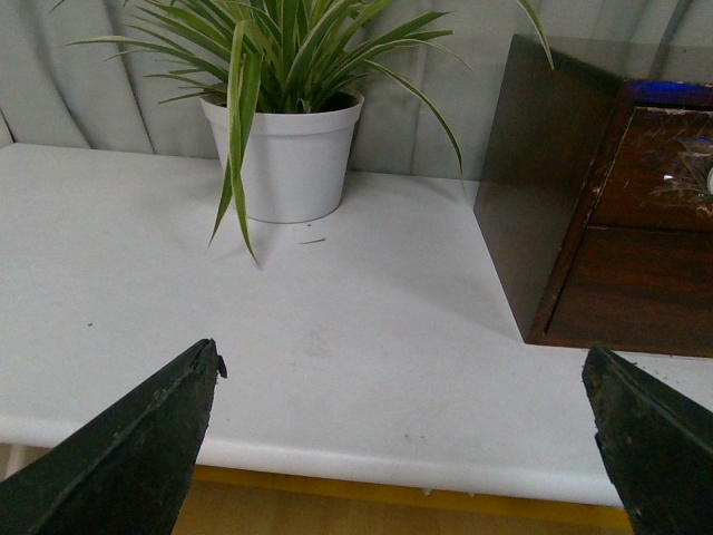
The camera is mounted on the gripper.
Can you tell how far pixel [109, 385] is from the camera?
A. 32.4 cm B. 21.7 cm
A
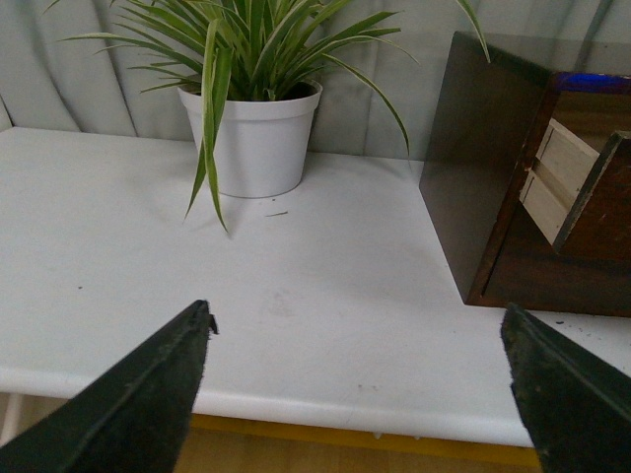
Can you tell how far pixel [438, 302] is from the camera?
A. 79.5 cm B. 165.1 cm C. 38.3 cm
C
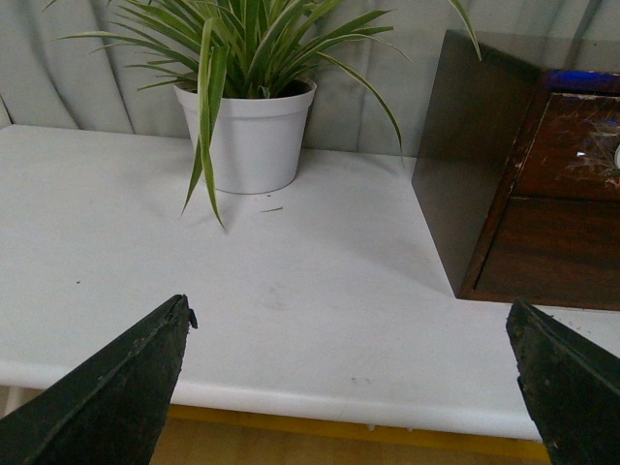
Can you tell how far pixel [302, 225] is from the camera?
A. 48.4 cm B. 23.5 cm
A
